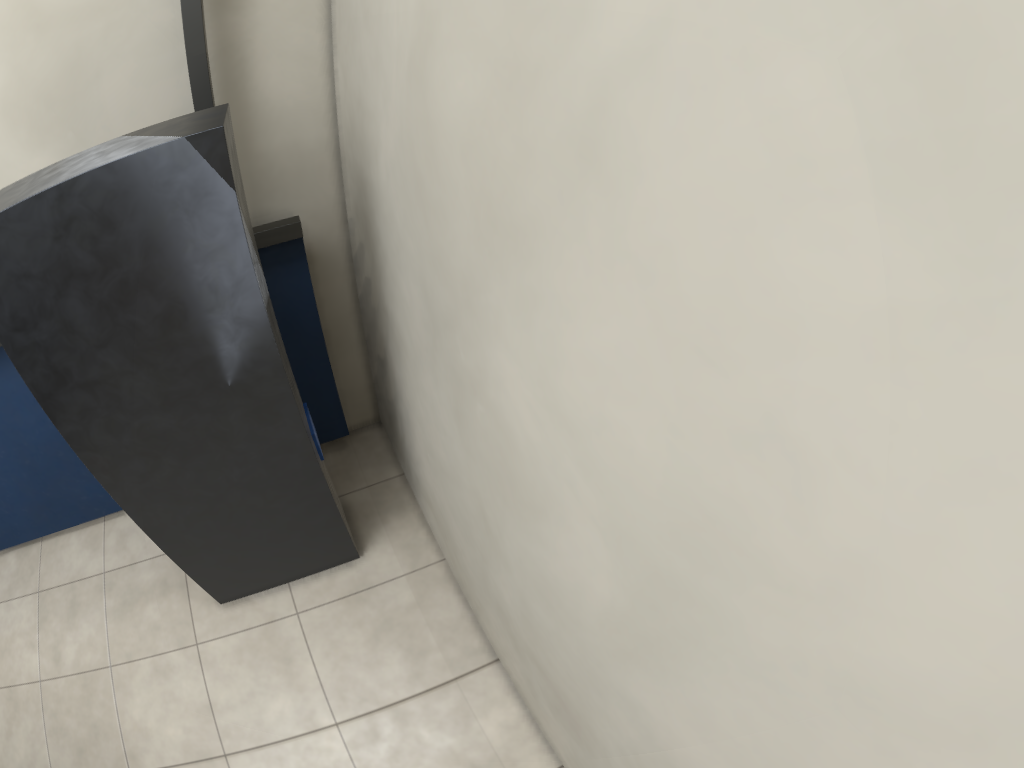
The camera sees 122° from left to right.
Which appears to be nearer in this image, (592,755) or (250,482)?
(592,755)

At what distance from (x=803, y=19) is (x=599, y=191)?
0.636 feet

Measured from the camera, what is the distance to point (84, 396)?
69.2 cm

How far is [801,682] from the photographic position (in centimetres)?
25.7

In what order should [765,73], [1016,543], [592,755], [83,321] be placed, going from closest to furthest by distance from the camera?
[1016,543] < [765,73] < [83,321] < [592,755]

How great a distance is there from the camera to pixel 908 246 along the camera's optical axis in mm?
147

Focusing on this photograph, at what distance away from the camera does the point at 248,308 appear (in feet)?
2.619

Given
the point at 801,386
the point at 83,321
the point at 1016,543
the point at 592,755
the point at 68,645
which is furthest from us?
the point at 68,645

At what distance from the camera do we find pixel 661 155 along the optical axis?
0.260 m

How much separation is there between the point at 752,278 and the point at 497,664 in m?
1.437

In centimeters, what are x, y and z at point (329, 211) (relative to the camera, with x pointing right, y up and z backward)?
(-54.8, 51.8, -131.2)

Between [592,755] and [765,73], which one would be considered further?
[592,755]

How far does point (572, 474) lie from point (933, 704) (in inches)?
15.75

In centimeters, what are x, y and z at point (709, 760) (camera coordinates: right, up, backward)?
(22.0, -42.0, -38.9)

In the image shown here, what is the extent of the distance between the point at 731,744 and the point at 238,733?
1.452m

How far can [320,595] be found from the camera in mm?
1426

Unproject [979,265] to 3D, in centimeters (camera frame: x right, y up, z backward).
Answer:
(18.1, 4.6, -12.0)

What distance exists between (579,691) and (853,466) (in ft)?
2.355

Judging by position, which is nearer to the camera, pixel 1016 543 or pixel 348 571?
pixel 1016 543

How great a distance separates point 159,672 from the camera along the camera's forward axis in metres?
1.109

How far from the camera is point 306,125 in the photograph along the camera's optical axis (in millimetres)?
1104

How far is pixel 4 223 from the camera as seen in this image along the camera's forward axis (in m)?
0.428

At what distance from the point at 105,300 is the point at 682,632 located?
97.6cm
